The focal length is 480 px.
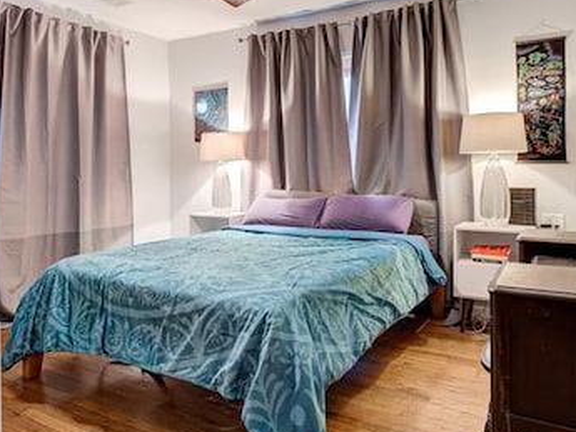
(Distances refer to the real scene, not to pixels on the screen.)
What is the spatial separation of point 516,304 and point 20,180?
3592 millimetres

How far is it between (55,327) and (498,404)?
6.58ft

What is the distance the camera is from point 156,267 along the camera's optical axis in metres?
2.35

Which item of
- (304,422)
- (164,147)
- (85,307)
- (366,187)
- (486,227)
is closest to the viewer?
(304,422)

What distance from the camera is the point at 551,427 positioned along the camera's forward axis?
1241mm

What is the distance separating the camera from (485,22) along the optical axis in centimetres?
347

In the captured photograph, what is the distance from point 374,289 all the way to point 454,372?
690 millimetres

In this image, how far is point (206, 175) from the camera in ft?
16.1

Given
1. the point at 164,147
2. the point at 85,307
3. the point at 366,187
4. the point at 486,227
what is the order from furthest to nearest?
the point at 164,147, the point at 366,187, the point at 486,227, the point at 85,307

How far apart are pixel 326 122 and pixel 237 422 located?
254 cm

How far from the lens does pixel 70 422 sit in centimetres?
219

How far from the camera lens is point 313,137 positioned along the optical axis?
4115 millimetres

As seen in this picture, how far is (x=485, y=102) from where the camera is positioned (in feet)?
11.6

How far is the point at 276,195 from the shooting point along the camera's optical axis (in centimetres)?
416

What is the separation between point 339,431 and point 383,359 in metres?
0.84

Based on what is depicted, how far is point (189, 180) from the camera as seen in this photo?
5029 millimetres

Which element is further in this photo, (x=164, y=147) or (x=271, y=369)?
(x=164, y=147)

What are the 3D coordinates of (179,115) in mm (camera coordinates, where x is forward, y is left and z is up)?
(5025, 1155, 1075)

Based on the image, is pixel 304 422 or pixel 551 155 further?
pixel 551 155

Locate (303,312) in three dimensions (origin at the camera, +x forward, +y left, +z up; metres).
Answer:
(1.91, -0.06, -0.36)

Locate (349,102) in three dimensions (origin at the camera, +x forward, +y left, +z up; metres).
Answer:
(3.97, -0.51, 0.95)

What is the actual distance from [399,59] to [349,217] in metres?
1.29
